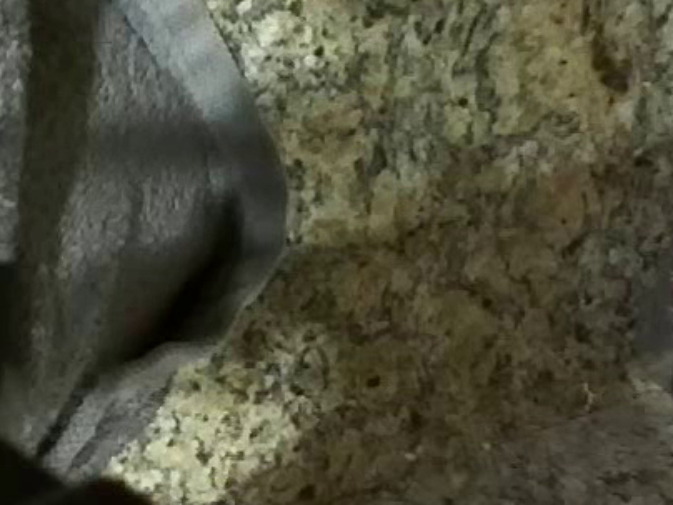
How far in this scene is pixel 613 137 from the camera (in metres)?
0.517

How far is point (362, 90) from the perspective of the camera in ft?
1.503

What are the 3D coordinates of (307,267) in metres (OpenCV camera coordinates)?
(-0.012, 0.006, 0.483)

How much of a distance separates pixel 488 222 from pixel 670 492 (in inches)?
5.29

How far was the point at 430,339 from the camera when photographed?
524 mm

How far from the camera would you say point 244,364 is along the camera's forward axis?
49.2cm

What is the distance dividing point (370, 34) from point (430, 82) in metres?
0.033

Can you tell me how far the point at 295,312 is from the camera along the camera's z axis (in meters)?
0.490

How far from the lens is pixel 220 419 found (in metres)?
0.500

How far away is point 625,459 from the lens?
0.552 metres

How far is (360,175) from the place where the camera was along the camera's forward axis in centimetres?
47.5

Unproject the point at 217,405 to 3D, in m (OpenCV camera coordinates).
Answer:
(-0.049, 0.062, 0.496)

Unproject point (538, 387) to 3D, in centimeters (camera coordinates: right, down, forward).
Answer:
(8.6, 5.8, 56.1)

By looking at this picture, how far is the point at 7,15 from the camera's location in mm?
250
